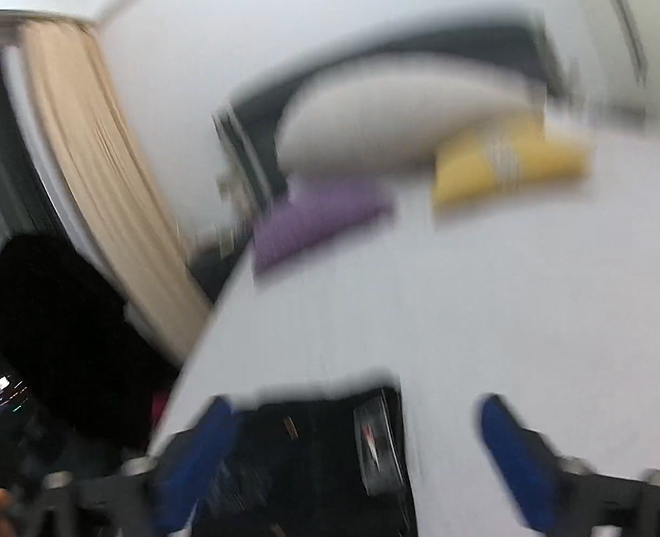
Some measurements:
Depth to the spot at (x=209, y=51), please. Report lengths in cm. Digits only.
172.5
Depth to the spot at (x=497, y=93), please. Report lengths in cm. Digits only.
96.9
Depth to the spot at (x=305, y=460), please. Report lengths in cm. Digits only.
31.7
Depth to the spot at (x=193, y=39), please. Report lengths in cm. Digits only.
168.9
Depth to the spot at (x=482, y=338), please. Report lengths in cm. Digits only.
40.5
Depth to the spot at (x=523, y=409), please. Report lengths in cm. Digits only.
28.5
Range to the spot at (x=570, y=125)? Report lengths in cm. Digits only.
118.0
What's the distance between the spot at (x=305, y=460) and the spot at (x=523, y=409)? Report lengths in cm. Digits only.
24.2
